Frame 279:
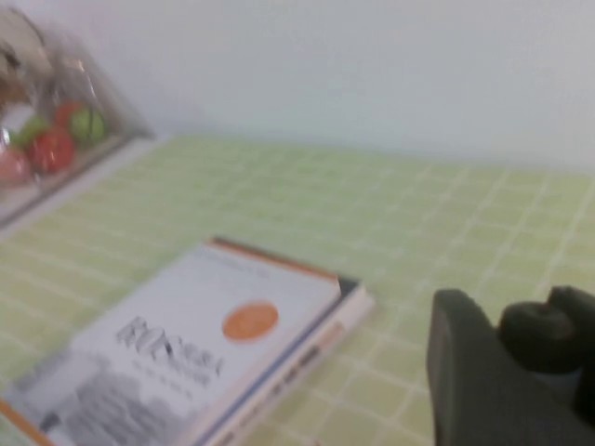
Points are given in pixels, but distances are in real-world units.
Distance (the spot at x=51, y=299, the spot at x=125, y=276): 87 mm
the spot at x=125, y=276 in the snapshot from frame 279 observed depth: 669 mm
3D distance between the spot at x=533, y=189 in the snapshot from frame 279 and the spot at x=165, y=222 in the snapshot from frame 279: 467 mm
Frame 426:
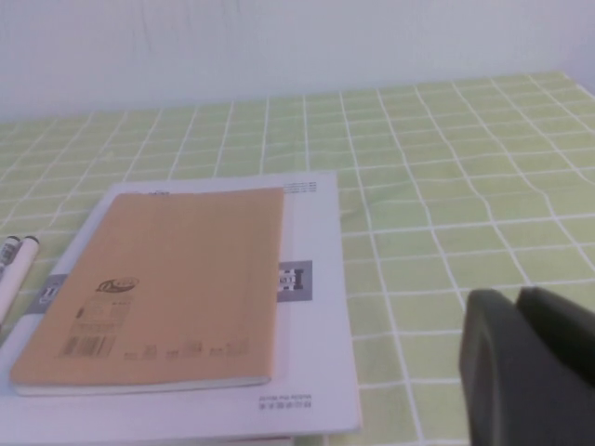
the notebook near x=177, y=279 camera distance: 367 mm
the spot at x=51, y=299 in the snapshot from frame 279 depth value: 659 mm
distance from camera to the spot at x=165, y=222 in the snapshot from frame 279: 771 mm
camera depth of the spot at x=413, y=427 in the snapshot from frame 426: 288 mm
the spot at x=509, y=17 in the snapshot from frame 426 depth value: 696 mm
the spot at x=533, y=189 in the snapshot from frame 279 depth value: 646 mm
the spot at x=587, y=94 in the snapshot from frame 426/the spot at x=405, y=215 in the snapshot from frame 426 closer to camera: the spot at x=405, y=215 in the snapshot from frame 426
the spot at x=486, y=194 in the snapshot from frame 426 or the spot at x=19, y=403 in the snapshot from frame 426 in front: the spot at x=19, y=403 in the snapshot from frame 426
